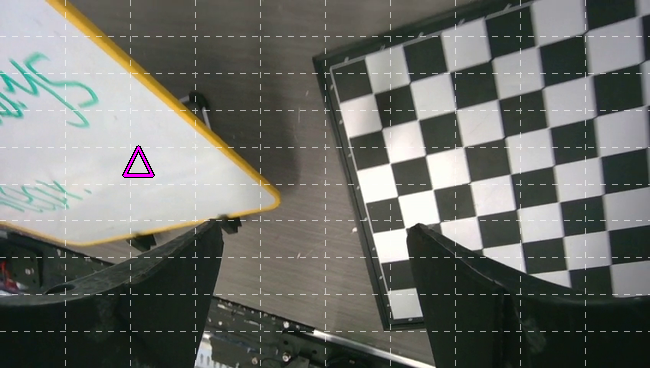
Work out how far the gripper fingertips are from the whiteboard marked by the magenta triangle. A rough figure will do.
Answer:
21 cm
